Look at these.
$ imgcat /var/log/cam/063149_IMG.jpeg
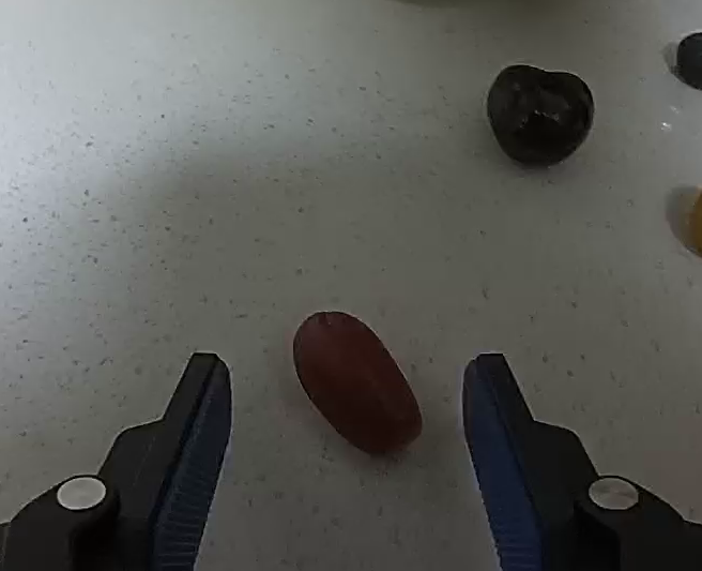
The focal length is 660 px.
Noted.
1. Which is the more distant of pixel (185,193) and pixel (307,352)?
I think pixel (185,193).
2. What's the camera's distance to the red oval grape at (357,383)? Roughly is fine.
About 13 cm.
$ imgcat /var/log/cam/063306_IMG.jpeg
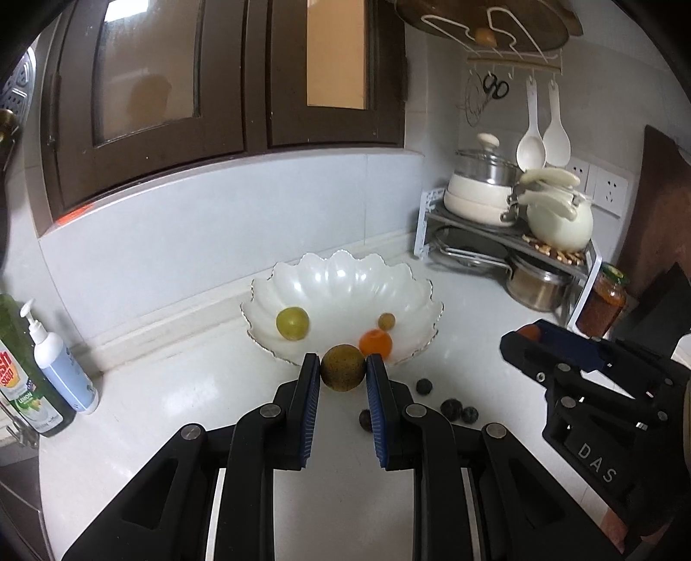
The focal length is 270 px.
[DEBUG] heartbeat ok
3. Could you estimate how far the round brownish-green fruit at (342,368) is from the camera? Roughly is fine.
The depth is 12 cm.
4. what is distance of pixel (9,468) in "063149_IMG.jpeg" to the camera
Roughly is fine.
Close to 12 cm.
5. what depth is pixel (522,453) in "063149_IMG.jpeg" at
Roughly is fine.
Somewhere near 9 cm.
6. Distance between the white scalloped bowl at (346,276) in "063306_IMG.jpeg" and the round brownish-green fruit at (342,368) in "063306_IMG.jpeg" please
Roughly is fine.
Somewhere around 38 cm.
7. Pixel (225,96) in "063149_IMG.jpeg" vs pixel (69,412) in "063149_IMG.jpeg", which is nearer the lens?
Looks like pixel (69,412) in "063149_IMG.jpeg".
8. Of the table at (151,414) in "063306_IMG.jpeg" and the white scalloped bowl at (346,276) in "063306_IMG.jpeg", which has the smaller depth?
Should be the table.
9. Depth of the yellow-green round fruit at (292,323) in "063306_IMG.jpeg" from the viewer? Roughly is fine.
It's 37 cm away.
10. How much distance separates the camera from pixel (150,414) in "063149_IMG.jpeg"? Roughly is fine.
Depth: 13 cm.
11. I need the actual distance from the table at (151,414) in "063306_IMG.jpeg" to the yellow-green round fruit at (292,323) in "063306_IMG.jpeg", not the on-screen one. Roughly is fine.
They're about 25 cm apart.
